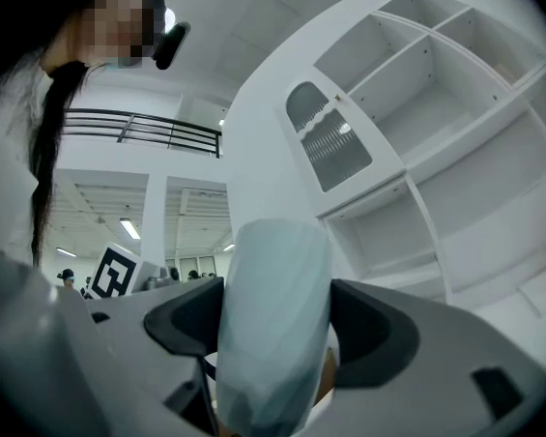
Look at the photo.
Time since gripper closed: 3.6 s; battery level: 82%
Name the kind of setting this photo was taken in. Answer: A large white indoor room
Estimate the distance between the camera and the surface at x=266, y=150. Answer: approximately 1.19 m
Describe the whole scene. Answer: A gripper with dark pads holds a pale, cup-like object in the foreground, seen through a wide-angle lens. White shelving with a small glass-paned door rises on the right, and a person with long dark hair is partly visible on the left. Behind them are a black-and-white square marker, large windows or openings, and an upper level with a dark railing.
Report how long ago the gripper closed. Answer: 3.6 s
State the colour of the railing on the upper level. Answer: Black
